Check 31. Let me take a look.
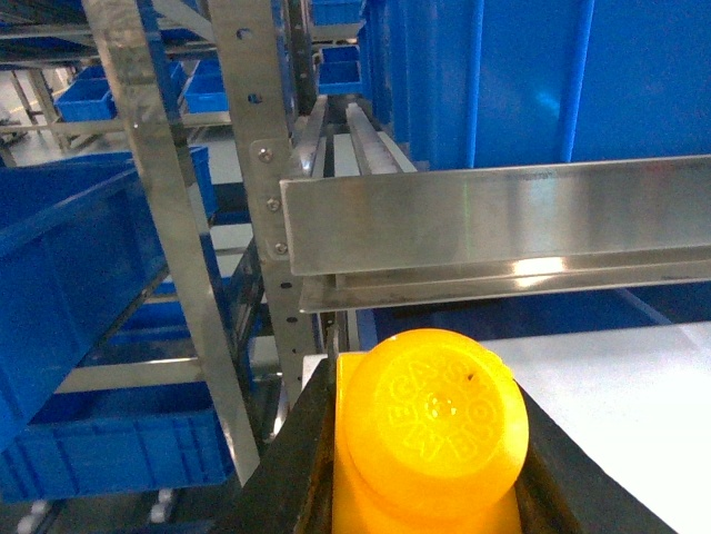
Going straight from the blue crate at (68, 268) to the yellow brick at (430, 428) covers 53.3 centimetres.
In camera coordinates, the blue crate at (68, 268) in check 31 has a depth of 48.2 centimetres.
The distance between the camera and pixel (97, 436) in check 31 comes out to 74.6 centimetres.
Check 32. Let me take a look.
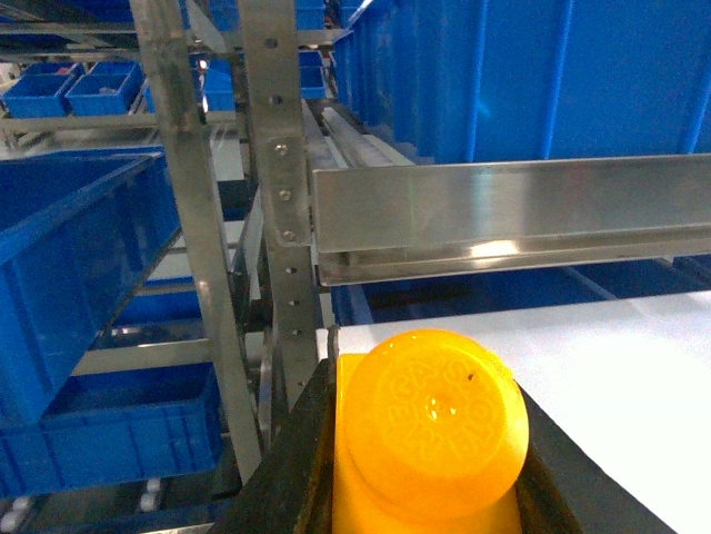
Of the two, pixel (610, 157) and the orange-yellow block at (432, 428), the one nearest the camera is the orange-yellow block at (432, 428).
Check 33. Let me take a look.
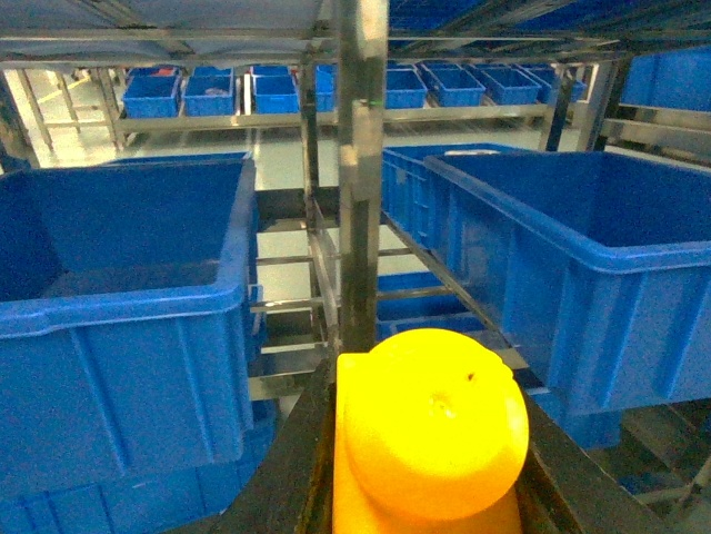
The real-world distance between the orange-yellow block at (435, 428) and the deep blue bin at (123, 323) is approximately 28.3 centimetres.
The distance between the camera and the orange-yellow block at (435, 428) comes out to 6.4 centimetres.
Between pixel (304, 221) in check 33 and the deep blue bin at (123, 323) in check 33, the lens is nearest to the deep blue bin at (123, 323) in check 33.
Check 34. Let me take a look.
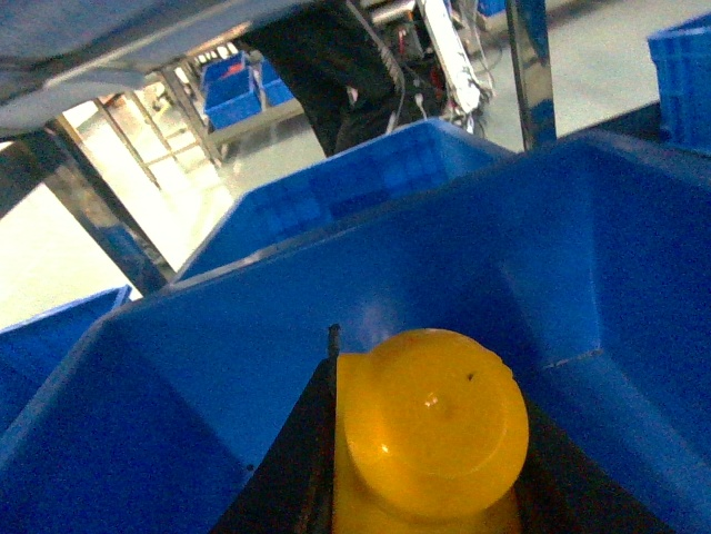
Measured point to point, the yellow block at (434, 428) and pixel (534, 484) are 2.5 centimetres apart.
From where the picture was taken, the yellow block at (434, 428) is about 6.3 centimetres away.
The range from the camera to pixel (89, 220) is 68.0 centimetres.
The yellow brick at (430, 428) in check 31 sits 6.6 centimetres from the camera.
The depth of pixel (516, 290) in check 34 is 31.7 centimetres.
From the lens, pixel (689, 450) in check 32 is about 35.7 centimetres away.
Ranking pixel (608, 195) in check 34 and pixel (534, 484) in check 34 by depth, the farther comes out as pixel (608, 195) in check 34.
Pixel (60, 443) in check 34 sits 23.1 centimetres from the camera.
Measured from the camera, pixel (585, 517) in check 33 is 6.2 centimetres away.
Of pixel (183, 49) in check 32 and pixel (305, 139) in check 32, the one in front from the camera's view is pixel (183, 49) in check 32.
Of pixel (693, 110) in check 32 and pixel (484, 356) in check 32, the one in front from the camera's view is pixel (484, 356) in check 32.
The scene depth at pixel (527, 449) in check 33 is 7.4 centimetres.
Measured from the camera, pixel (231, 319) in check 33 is 33.4 centimetres away.
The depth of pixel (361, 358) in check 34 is 7.4 centimetres.
